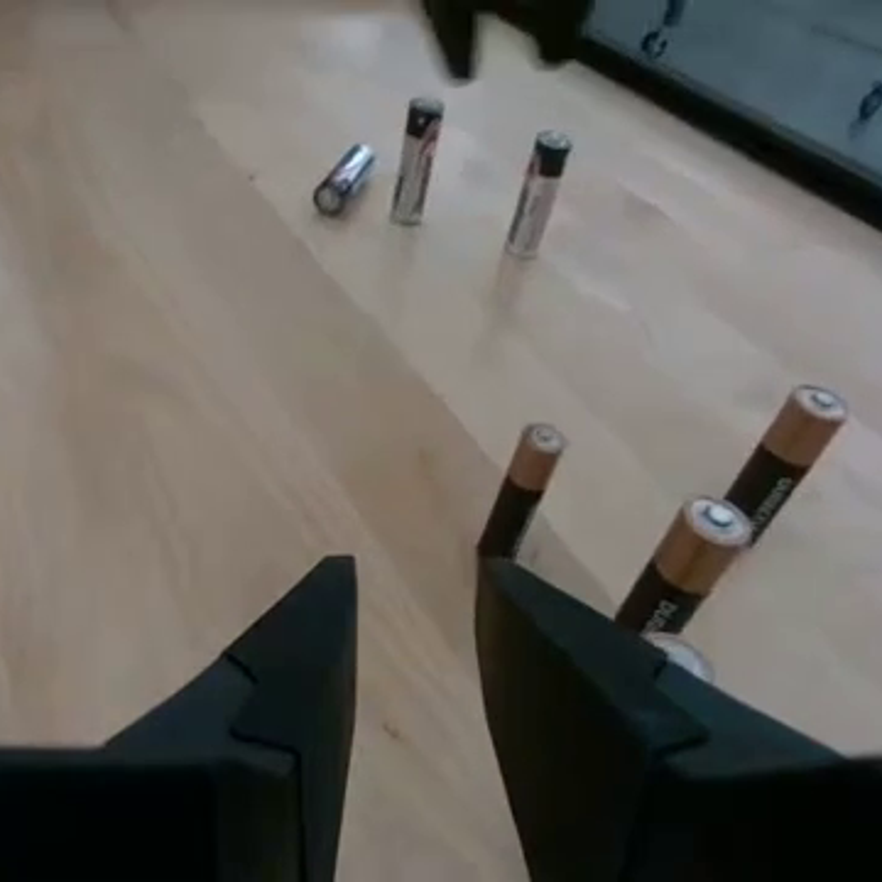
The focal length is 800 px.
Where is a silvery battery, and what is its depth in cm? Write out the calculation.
Pixel: (550, 155)
Edge pixels: (519, 257), (556, 132)
Apparent size = √((556 - 519)² + (257 - 132)²) = 130 px
True size ≈ 4.9 cm
Depth = focal length × true size / apparent size = 800 × 4.9 / 130 = 30.2 cm
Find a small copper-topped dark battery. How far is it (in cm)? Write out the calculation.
Pixel: (701, 542)
Edge pixels: (656, 552), (711, 588)
Apparent size = √((711 - 656)² + (588 - 552)²) = 66 px
True size ≈ 1.3 cm
Depth = focal length × true size / apparent size = 800 × 1.3 / 66 = 15.8 cm
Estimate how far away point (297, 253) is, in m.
0.303
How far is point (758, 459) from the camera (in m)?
0.204
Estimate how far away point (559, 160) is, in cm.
29.9
